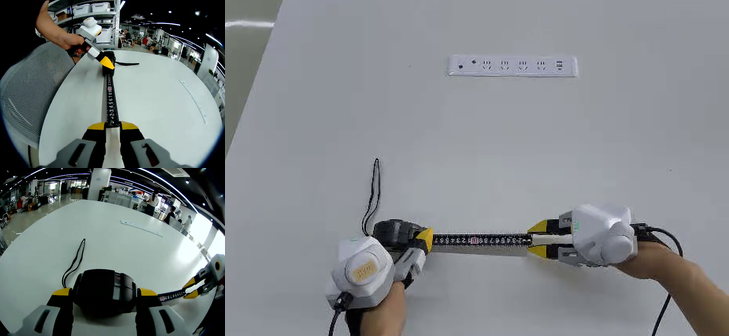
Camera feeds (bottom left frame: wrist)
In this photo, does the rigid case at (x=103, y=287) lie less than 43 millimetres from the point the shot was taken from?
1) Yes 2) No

2

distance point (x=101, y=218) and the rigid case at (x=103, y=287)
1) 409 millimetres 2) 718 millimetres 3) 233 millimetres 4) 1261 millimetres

1

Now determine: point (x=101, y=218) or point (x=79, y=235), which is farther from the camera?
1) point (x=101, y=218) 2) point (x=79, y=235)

1

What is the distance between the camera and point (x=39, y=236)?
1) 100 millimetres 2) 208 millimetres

2

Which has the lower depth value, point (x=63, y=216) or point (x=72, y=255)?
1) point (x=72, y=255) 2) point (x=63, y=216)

1

